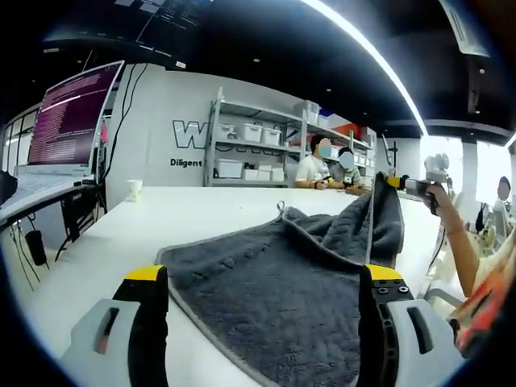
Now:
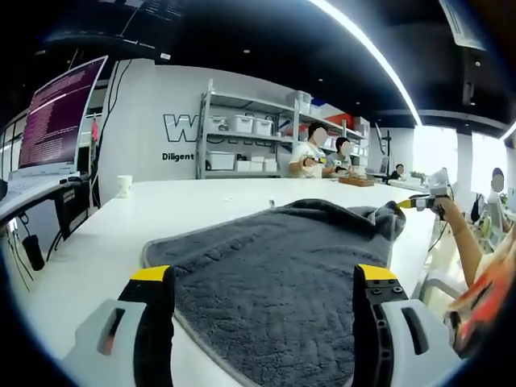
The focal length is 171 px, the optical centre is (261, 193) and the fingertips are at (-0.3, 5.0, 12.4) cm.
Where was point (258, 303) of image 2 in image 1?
[271, 308]
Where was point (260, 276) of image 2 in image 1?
[273, 284]
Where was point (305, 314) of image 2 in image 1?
[316, 319]
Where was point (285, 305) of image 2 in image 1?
[297, 310]
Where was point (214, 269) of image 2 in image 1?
[228, 276]
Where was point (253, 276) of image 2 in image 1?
[266, 284]
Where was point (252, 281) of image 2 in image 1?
[266, 288]
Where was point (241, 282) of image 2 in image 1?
[255, 289]
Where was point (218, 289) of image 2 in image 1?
[234, 295]
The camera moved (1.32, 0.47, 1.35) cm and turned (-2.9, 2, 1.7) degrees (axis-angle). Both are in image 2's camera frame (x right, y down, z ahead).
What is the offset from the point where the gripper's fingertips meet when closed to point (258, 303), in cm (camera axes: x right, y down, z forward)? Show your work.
In image 1: (271, 308)
Lens distortion: too large to triangulate
Depth ≈ 14.9 cm
Right of the camera ≈ -0.3 cm
Down from the camera ≈ 11.3 cm
Offset = (right, down, depth) - fingertips = (-0.3, 11.3, 14.9) - (-0.3, 5.0, 12.4) = (0.0, 6.3, 2.5) cm
If I closed now, would that point be between the fingertips? no
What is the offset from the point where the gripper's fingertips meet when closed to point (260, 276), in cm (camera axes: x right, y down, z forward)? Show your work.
In image 1: (273, 284)
Lens distortion: small
Corrected for the turn = (273, 284) rotated by (2.9, -2, -1.7) degrees = (269, 273)
Parallax in x = 269 - 260 = 9 px, too small to triangulate
Depth ≈ 19.5 cm
Right of the camera ≈ -0.1 cm
Down from the camera ≈ 10.4 cm
Offset = (right, down, depth) - fingertips = (-0.1, 10.4, 19.5) - (-0.3, 5.0, 12.4) = (0.2, 5.4, 7.1) cm
If I closed now, would that point be between the fingertips? no
